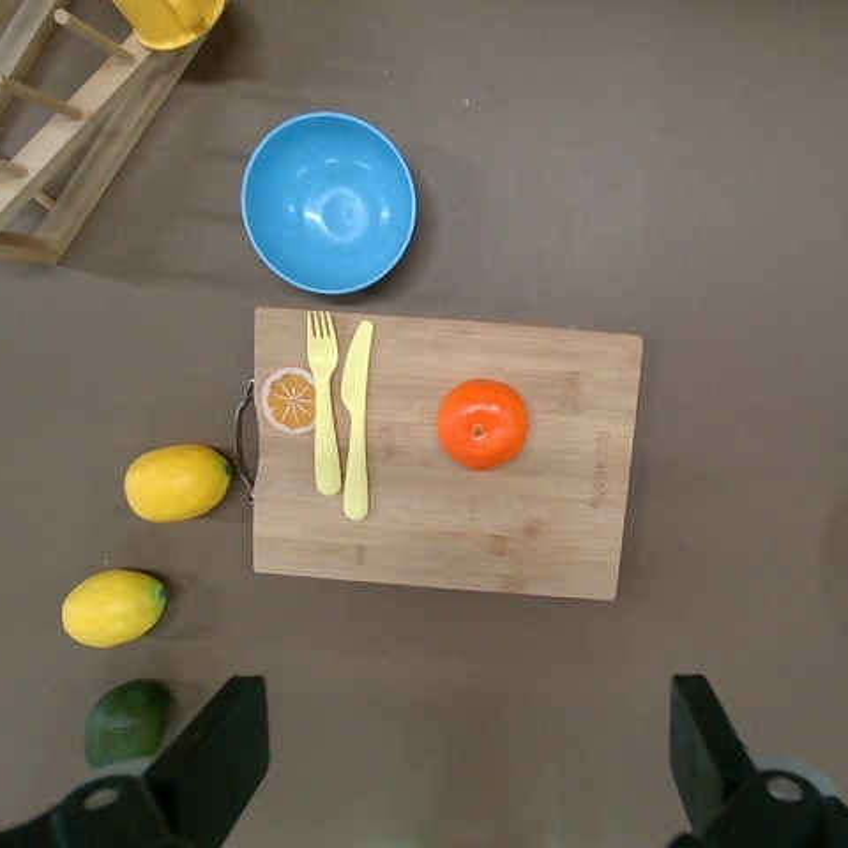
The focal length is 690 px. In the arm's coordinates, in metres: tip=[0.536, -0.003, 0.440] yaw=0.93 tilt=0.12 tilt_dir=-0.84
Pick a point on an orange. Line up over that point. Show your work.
Orange: pixel (483, 414)
Spot straight below the gripper: (513, 410)
Offset right in the picture ≈ -0.023 m
Offset up in the picture ≈ -0.002 m
Picture right, in the arm's axes = (cos(yaw), sin(yaw)) = (cos(0.93), sin(0.93)) = (0.598, 0.802)
Picture up, in the arm's axes = (-sin(yaw), cos(yaw)) = (-0.802, 0.598)
Move = offset right × picture right + offset up × picture up = -0.023 × (0.598, 0.802) + (-0.002) × (-0.802, 0.598) = (-0.012, -0.020) m
Goal = tip + move = (0.536, -0.003) + (-0.012, -0.020) = (0.524, -0.023) m
Distance to move = √((-0.012)² + (-0.020)²) = 0.023 m
Lined up to begin with (within 0.02 m)? 0.023 ≥ 0.02, so no
